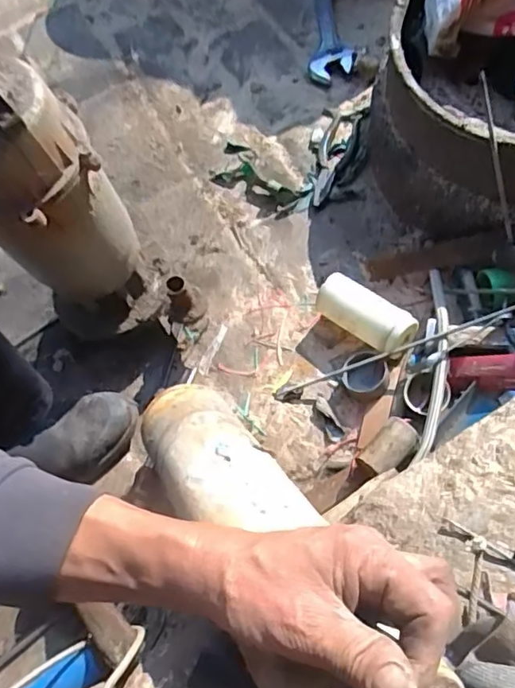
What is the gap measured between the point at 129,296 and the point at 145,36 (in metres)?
0.648

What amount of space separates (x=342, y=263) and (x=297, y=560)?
588 millimetres

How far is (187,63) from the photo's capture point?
3.553ft

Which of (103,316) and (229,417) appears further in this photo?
(103,316)

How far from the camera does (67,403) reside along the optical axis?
28.55 inches

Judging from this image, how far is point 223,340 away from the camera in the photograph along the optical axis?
757 millimetres

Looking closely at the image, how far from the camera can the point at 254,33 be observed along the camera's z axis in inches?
44.64

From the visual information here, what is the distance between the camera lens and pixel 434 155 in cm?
71.2

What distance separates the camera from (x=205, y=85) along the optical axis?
1.058 metres

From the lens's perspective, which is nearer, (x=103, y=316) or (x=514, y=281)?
(x=514, y=281)

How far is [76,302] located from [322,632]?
1.924 ft

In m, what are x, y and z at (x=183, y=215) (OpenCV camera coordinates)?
(-0.101, -0.180, 0.894)

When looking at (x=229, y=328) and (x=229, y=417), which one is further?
(x=229, y=328)

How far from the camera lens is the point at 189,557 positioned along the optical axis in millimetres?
269

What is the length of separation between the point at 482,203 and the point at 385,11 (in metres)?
0.519

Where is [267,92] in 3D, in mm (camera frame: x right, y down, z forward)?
(26, -405, 1017)

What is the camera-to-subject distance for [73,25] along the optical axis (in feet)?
4.059

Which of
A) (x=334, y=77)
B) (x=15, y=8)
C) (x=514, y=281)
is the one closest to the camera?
(x=514, y=281)

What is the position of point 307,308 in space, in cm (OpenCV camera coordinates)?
(7.1, -4.3, 76.5)

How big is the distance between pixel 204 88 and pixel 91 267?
552 mm

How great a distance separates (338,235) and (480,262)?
0.204 metres

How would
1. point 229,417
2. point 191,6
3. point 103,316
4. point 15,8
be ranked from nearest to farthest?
point 229,417
point 103,316
point 191,6
point 15,8

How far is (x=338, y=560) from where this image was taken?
0.244m
